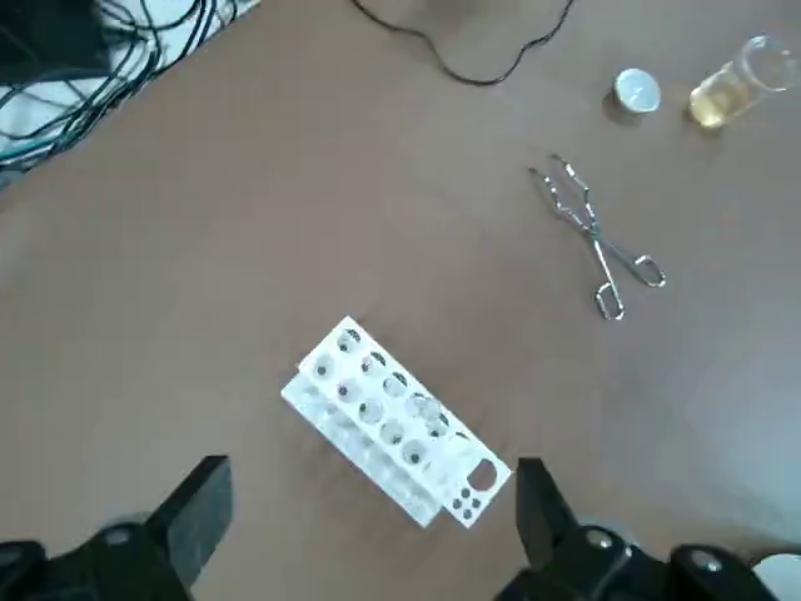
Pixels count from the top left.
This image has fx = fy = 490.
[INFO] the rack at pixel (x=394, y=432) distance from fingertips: 31.1 centimeters.
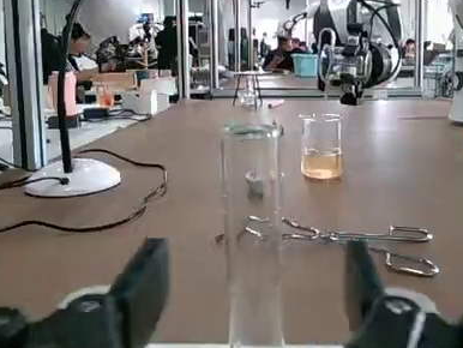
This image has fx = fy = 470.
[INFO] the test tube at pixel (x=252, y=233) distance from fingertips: 1.0 centimeters.
